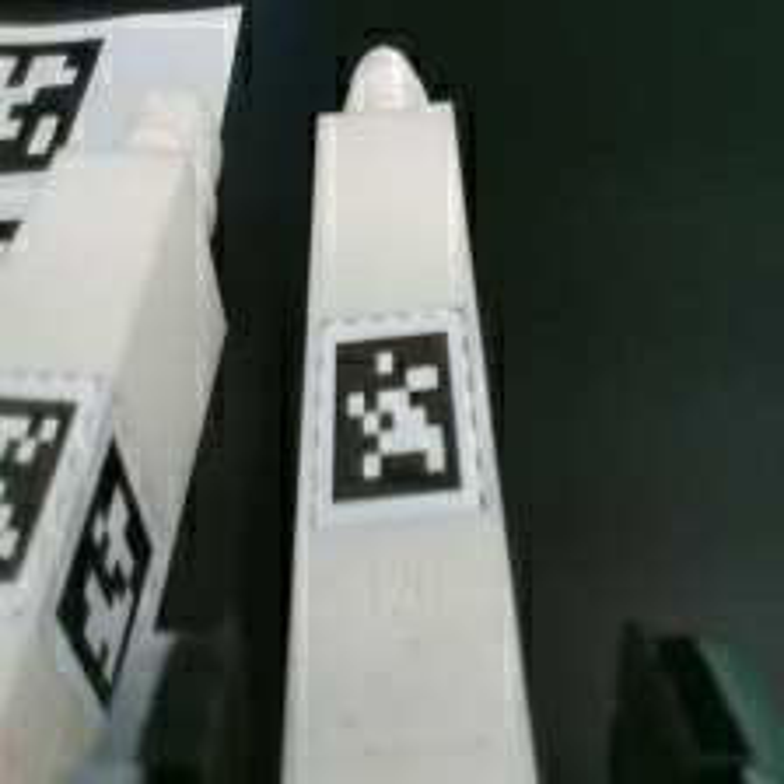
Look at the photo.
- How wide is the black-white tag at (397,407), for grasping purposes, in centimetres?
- 2.3 cm
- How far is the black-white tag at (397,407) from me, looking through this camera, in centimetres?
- 8.5 cm
